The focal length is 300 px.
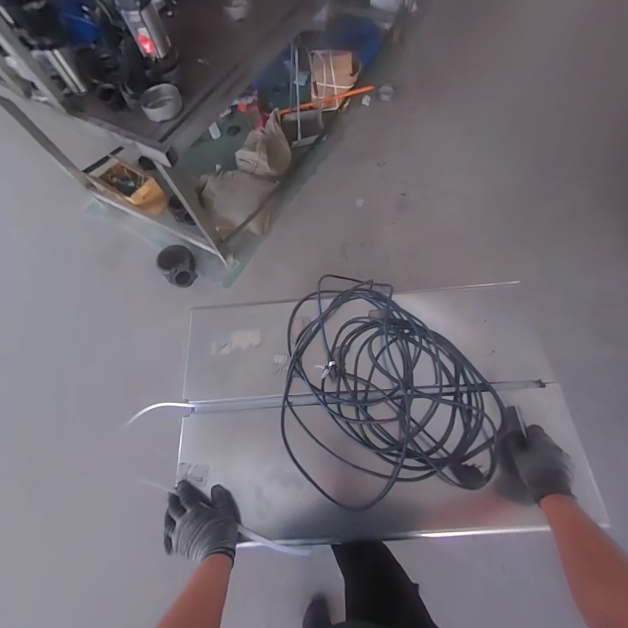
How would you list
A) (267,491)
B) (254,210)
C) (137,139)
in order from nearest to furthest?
(267,491), (137,139), (254,210)

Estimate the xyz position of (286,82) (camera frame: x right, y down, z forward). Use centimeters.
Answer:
(-19.5, -163.5, 211.8)

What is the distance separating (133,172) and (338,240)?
4.102ft

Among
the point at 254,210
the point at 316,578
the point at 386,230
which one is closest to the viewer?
the point at 316,578

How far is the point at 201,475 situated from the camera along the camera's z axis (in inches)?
26.42

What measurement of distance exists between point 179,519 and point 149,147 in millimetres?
1091

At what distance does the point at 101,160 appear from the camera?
1738 millimetres

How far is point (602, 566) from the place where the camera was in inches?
17.47

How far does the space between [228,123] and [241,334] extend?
2004 mm

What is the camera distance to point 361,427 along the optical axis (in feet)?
2.235

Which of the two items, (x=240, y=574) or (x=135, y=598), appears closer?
(x=240, y=574)

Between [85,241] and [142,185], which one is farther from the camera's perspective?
[85,241]

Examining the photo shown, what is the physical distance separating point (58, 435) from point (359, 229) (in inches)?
86.48

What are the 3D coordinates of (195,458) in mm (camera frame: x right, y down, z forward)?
(-270, 331, 686)

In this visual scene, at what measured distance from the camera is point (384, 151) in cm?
205.0

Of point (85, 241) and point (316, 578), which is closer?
point (316, 578)

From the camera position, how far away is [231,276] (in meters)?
1.747

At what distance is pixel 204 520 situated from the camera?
1.959 feet

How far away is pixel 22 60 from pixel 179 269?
88.4 centimetres

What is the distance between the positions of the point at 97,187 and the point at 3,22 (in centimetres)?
99.2

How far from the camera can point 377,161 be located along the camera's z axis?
2045 mm

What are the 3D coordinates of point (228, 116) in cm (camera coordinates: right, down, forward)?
(-61.4, -141.8, 215.2)

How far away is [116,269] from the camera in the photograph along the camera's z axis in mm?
1508
